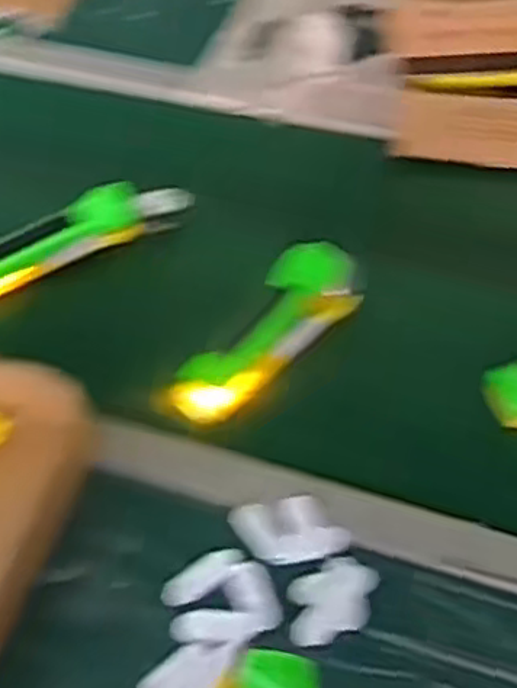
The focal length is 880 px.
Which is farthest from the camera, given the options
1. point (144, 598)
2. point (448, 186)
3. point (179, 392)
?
point (448, 186)

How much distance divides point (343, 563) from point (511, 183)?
454 millimetres

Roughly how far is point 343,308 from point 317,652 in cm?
28.8

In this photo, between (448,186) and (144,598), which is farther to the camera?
(448,186)

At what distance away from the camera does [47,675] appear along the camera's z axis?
59.0cm

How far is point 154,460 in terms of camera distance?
2.320 ft

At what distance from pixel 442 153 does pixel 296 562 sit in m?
0.46

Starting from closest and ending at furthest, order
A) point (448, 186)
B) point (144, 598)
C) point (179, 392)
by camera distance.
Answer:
point (144, 598), point (179, 392), point (448, 186)

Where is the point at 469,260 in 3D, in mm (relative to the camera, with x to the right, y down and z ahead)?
(220, -87, 915)

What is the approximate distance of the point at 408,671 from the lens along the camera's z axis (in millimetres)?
585

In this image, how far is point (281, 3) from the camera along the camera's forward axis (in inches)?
42.39

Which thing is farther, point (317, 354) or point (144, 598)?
point (317, 354)

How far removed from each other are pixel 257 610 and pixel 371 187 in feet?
1.59

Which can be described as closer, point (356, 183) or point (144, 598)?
point (144, 598)

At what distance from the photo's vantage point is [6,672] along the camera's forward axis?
0.59 m

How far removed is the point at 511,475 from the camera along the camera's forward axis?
64.2 centimetres

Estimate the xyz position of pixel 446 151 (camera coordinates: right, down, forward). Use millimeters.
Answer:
(190, -194, 885)

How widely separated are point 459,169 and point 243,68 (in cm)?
26.6

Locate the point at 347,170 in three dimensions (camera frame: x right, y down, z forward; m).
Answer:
(0.094, -0.183, 0.925)

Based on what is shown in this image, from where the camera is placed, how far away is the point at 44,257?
2.650ft

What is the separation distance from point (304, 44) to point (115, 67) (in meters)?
0.21

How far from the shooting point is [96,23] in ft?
3.46

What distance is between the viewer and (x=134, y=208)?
833mm
